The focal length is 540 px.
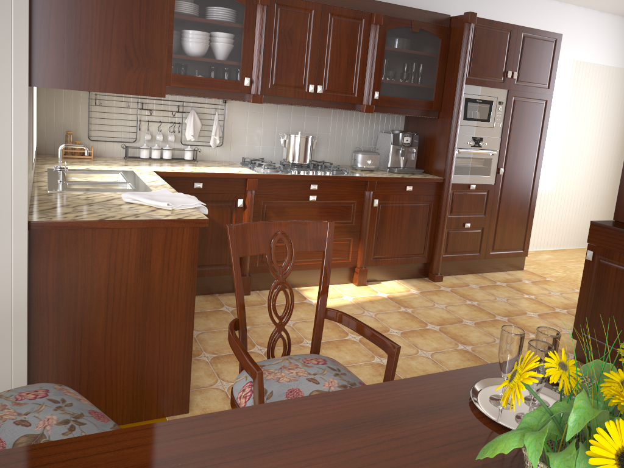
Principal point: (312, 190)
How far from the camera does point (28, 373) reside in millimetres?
1889

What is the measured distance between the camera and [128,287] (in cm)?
199

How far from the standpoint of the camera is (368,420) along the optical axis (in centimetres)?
92

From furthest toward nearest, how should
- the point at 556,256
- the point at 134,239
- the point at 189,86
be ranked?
the point at 556,256 > the point at 189,86 > the point at 134,239

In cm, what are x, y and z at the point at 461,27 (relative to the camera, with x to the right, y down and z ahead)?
(110, -120, 397)

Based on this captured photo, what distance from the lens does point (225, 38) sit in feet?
11.0

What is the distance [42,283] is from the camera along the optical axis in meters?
1.86

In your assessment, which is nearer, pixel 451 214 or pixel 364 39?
pixel 364 39

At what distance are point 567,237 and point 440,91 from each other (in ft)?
8.90

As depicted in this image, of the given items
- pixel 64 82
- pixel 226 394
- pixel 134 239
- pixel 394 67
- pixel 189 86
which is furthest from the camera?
pixel 394 67

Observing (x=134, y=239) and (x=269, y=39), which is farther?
(x=269, y=39)

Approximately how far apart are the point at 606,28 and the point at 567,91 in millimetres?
789

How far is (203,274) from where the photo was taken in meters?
3.44

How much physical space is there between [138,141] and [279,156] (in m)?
1.05

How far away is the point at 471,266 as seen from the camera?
4479 millimetres

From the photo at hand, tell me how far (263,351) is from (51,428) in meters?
1.76

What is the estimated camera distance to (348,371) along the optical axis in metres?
1.45

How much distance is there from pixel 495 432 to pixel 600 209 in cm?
578

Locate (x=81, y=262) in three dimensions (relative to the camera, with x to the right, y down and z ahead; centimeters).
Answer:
(-81, 25, 190)

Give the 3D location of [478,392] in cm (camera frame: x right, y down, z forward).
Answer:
(32, 39, 105)

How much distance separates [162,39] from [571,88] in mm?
4718

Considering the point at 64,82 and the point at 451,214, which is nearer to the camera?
the point at 64,82

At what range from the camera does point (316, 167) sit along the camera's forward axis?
4035 mm
